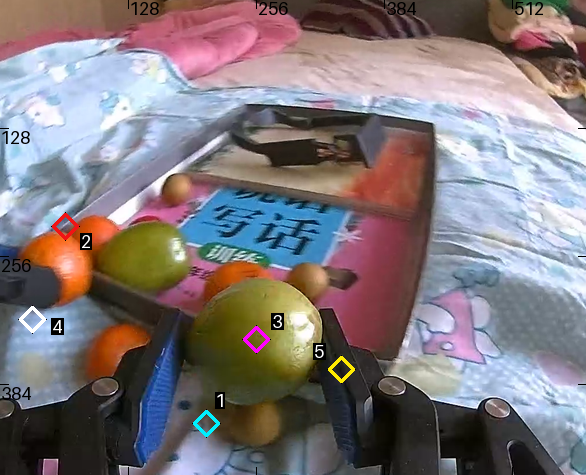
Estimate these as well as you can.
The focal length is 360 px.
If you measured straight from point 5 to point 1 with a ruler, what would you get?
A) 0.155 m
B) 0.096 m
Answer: B
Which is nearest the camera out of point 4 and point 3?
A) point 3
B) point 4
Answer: A
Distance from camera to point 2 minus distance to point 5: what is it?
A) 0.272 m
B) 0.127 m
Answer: B
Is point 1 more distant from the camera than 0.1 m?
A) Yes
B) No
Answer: A
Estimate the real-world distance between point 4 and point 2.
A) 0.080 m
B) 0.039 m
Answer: A
